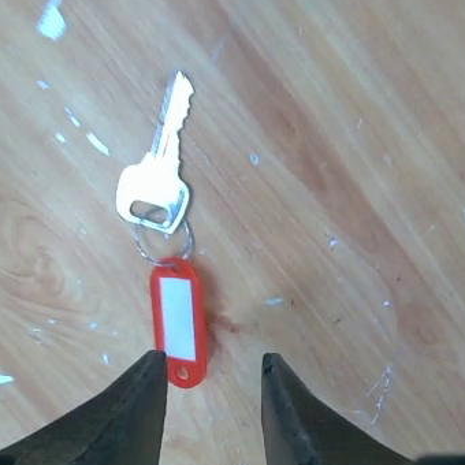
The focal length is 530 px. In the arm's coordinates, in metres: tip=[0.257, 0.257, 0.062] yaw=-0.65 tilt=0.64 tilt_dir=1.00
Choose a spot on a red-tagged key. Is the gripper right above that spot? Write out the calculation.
Red-tagged key: pixel (177, 289)
Spot straight below the gripper: (225, 318)
Gap right in the image ≈ -0.017 m
Gap up in the image ≈ 0.012 m
Image right, in the arm's axes = (cos(yaw), sin(yaw)) = (cos(-0.65), sin(-0.65)) = (0.796, -0.605)
Image up, in the arm's axes = (-sin(yaw), cos(yaw)) = (0.605, 0.796)
Move = gap right * image right + gap up * image up = -0.017 * (0.796, -0.605) + 0.012 * (0.605, 0.796) = (-0.006, 0.020) m
New position = tip + move = (0.257, 0.257) + (-0.006, 0.020) = (0.251, 0.277) m
Distance to move = sqrt((-0.006)^2 + 0.020^2) = 0.021 m
Lined up (within 0.02 m)? 0.021 >= 0.02, so no
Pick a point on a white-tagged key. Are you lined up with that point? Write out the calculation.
White-tagged key: pixel (149, 183)
Spot straight below the gripper: (225, 318)
Gap right in the image ≈ -0.027 m
Gap up in the image ≈ 0.049 m
Image right, in the arm's axes = (cos(yaw), sin(yaw)) = (cos(-0.65), sin(-0.65)) = (0.796, -0.605)
Image up, in the arm's axes = (-sin(yaw), cos(yaw)) = (0.605, 0.796)
Move = gap right * image right + gap up * image up = -0.027 * (0.796, -0.605) + 0.049 * (0.605, 0.796) = (0.008, 0.055) m
New position = tip + move = (0.257, 0.257) + (0.008, 0.055) = (0.265, 0.312) m
Distance to move = sqrt(0.008^2 + 0.055^2) = 0.056 m
Lined up (within 0.02 m)? 0.056 >= 0.02, so no
